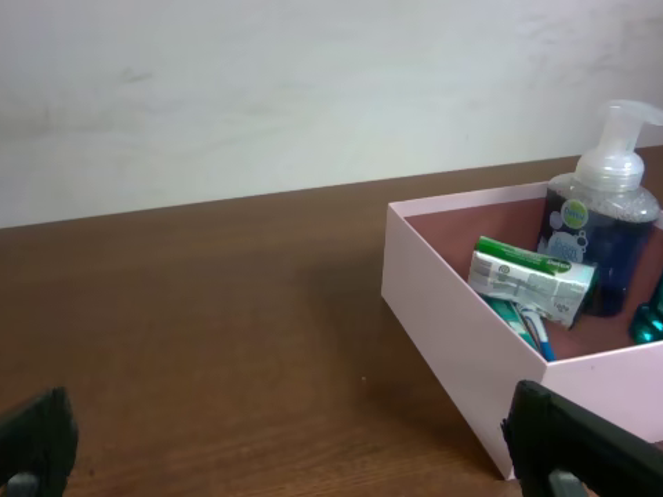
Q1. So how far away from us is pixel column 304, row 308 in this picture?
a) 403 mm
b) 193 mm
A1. a

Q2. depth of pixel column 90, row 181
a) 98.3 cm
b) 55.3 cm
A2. b

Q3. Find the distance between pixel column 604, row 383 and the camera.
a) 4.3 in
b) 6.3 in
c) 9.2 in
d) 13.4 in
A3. c

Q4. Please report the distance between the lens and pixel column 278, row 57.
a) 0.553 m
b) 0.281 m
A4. a

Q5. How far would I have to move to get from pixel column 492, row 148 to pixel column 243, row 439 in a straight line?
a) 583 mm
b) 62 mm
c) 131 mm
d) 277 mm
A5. a

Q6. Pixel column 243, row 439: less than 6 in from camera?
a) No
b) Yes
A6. a

